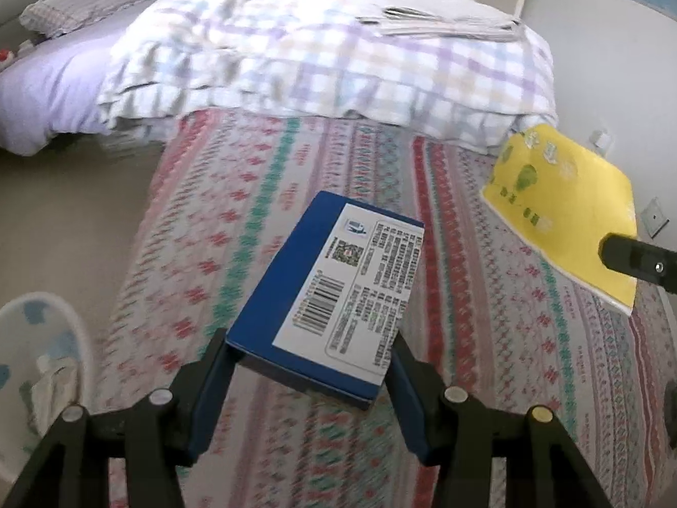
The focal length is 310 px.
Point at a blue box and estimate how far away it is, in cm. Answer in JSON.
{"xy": [318, 324], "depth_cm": 10.8}
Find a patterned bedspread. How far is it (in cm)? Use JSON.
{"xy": [306, 497], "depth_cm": 14.9}
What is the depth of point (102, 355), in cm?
19.1
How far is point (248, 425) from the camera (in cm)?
17.5
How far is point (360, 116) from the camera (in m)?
0.34
